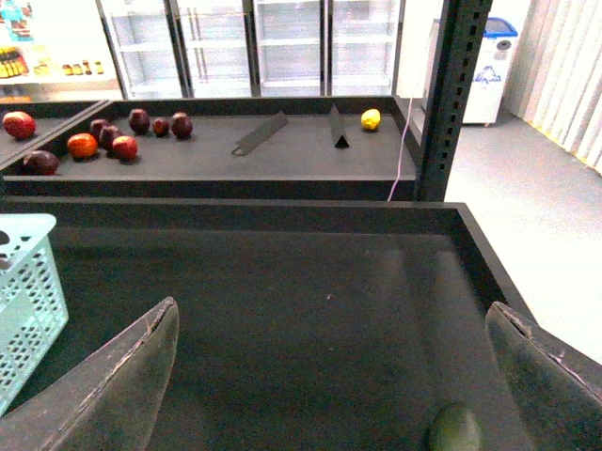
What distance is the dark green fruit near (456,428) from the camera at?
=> 425 mm
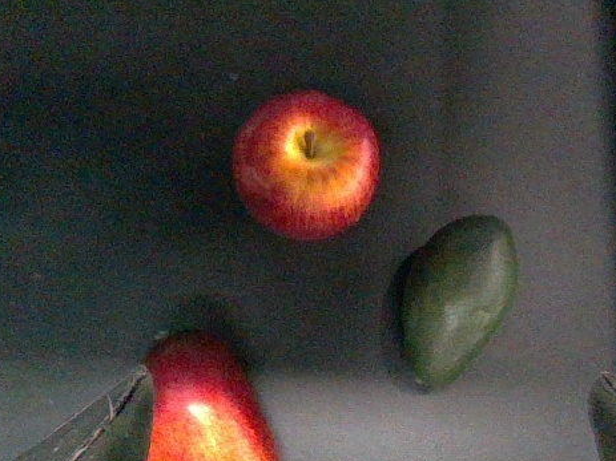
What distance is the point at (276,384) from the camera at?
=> 302 mm
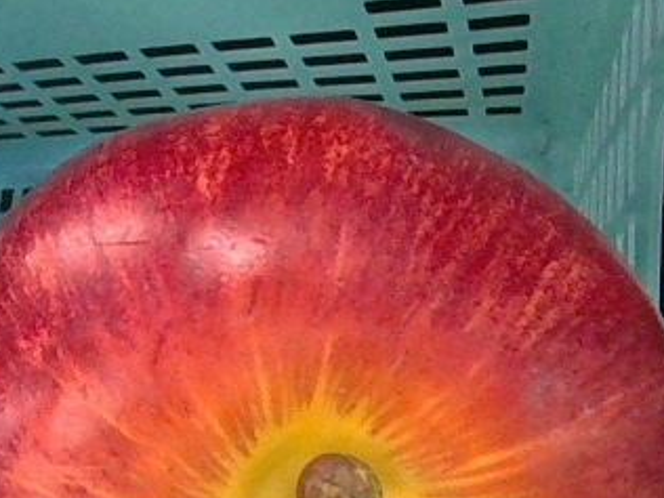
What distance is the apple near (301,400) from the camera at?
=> 66 mm
